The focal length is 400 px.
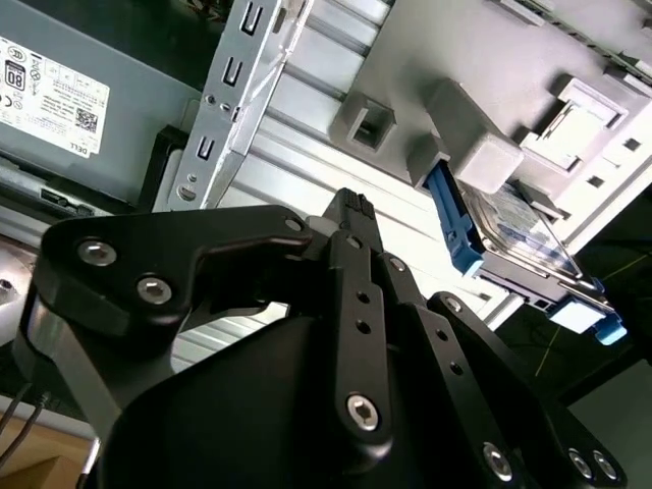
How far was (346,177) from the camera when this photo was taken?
379 mm

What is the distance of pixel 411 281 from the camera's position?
122 millimetres

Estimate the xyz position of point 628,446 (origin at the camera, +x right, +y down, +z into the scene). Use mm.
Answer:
(1137, 766, 1496)

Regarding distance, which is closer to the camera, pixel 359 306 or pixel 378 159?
pixel 359 306

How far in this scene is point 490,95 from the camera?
0.323 meters

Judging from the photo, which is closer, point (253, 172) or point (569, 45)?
point (569, 45)

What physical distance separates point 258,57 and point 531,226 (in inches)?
9.06

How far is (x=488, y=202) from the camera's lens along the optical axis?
29.1 centimetres

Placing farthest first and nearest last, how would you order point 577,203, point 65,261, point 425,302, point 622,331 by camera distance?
point 577,203
point 622,331
point 425,302
point 65,261

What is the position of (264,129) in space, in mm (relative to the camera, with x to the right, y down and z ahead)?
(-54, -100, 357)

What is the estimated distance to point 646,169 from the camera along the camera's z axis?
0.357 metres

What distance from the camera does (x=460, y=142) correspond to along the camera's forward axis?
0.230 metres

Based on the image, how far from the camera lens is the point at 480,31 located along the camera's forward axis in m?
0.299

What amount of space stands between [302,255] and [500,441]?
0.064 m

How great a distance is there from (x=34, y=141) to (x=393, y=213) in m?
0.291

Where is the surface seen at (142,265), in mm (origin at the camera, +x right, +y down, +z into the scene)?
(-34, 4, 76)

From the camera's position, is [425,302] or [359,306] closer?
[359,306]

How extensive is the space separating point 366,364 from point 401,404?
0.013m

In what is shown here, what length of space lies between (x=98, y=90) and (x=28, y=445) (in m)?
1.065

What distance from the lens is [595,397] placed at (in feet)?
5.452

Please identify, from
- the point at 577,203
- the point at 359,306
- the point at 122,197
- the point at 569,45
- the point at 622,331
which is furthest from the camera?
the point at 577,203

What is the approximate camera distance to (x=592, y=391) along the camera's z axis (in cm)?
168.4

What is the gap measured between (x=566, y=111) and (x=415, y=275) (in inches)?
8.17
